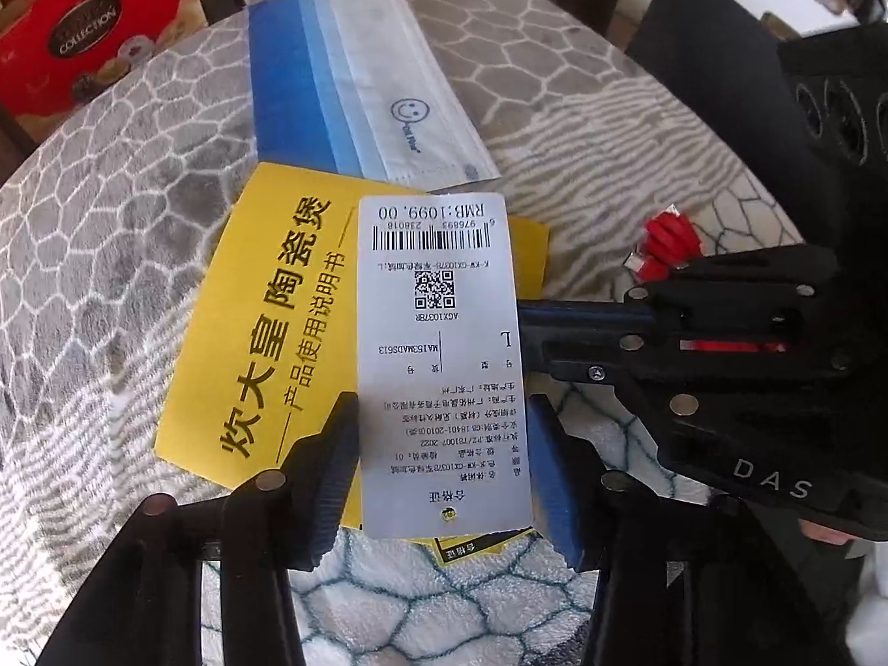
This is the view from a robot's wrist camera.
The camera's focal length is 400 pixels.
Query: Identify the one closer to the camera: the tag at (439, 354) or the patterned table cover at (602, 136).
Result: The tag.
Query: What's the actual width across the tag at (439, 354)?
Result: 49 mm
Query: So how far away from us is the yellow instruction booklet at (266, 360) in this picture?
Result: Somewhere near 126 mm.
